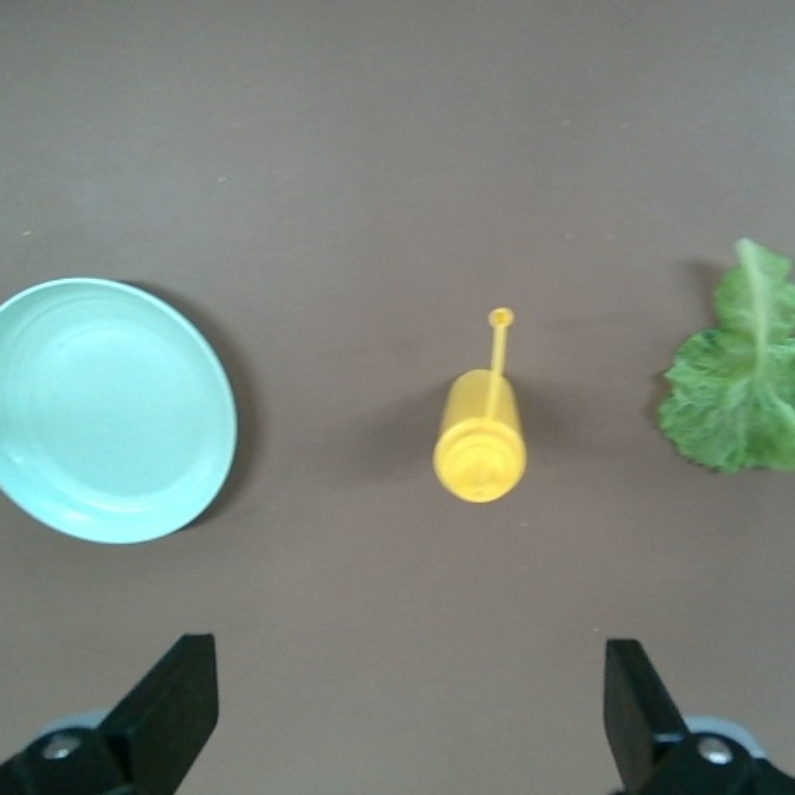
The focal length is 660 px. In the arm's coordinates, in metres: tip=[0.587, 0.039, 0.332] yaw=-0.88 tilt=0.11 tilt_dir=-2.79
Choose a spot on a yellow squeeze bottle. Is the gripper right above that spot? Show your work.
Yellow squeeze bottle: at (481, 445)
Going straight down, the gripper lands at: (449, 447)
Offset right in the image ≈ 0.017 m
Offset up in the image ≈ 0.003 m
Image right, in the arm's axes = (cos(yaw), sin(yaw)) = (cos(-0.88), sin(-0.88)) = (0.637, -0.771)
Image up, in the arm's axes = (-sin(yaw), cos(yaw)) = (0.771, 0.637)
Move = offset right × image right + offset up × image up = 0.017 × (0.637, -0.771) + 0.003 × (0.771, 0.637) = (0.013, -0.011) m
New position = tip + move = (0.587, 0.039) + (0.013, -0.011) = (0.600, 0.028) m
Distance to move = √(0.013² + (-0.011)²) = 0.017 m
Lined up (within 0.02 m)? 0.017 < 0.02, so yes
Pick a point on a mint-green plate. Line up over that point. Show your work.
Mint-green plate: at (101, 409)
Going straight down, the gripper lands at: (449, 447)
Offset right in the image ≈ -0.268 m
Offset up in the image ≈ -0.008 m (measured parallel to the ground, though from here the point appears above the landing spot)
Image right, in the arm's axes = (cos(yaw), sin(yaw)) = (cos(-0.88), sin(-0.88)) = (0.637, -0.771)
Image up, in the arm's axes = (-sin(yaw), cos(yaw)) = (0.771, 0.637)
Move = offset right × image right + offset up × image up = -0.268 × (0.637, -0.771) + (-0.008) × (0.771, 0.637) = (-0.177, 0.202) m
New position = tip + move = (0.587, 0.039) + (-0.177, 0.202) = (0.410, 0.241) m
Distance to move = √((-0.177)² + 0.202²) = 0.269 m
Lined up to begin with (within 0.02 m)? 0.269 ≥ 0.02, so no
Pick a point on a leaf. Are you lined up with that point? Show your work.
Leaf: at (742, 376)
Going straight down, the gripper lands at: (449, 447)
Offset right in the image ≈ 0.200 m
Offset up in the image ≈ 0.015 m
Image right, in the arm's axes = (cos(yaw), sin(yaw)) = (cos(-0.88), sin(-0.88)) = (0.637, -0.771)
Image up, in the arm's axes = (-sin(yaw), cos(yaw)) = (0.771, 0.637)
Move = offset right × image right + offset up × image up = 0.200 × (0.637, -0.771) + 0.015 × (0.771, 0.637) = (0.139, -0.145) m
New position = tip + move = (0.587, 0.039) + (0.139, -0.145) = (0.726, -0.106) m
Distance to move = √(0.139² + (-0.145)²) = 0.201 m
Lined up (within 0.02 m)? 0.201 ≥ 0.02, so no
